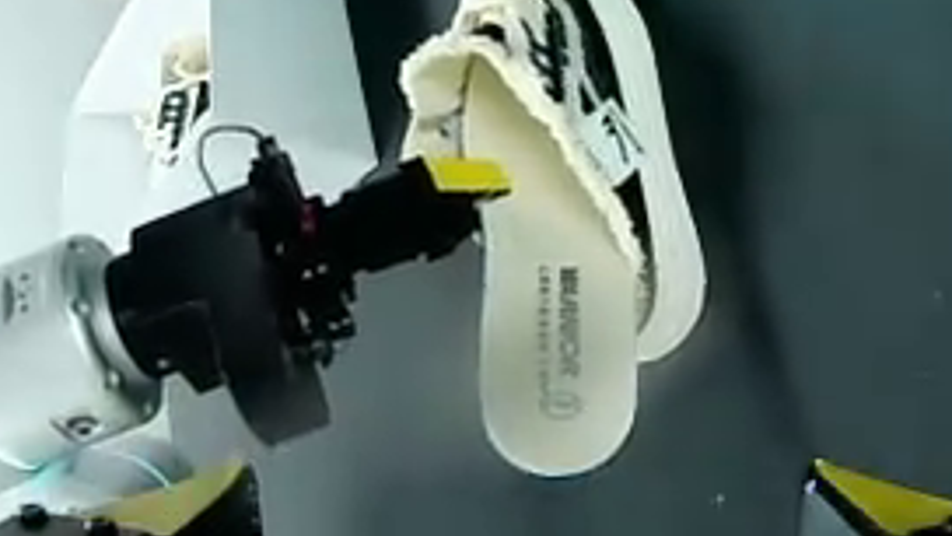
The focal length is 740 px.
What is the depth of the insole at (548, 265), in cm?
33.1
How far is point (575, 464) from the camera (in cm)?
28.6
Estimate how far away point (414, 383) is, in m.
0.476
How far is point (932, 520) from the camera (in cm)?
7.9
